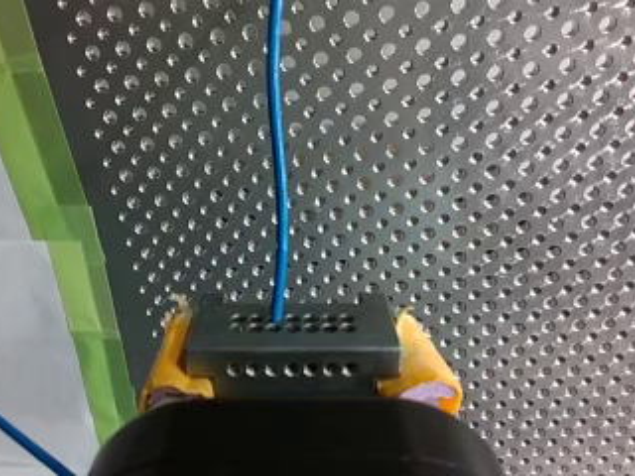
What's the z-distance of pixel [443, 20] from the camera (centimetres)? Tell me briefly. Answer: Roughly 35.1 cm from the viewpoint.
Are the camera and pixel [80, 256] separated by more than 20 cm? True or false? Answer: True
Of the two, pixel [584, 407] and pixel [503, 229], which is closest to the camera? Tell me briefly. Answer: Pixel [503, 229].
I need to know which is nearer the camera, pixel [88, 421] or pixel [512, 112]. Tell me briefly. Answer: Pixel [512, 112], by the look of it.
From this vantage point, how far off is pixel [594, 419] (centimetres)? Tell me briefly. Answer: Somewhere near 46.9 cm.
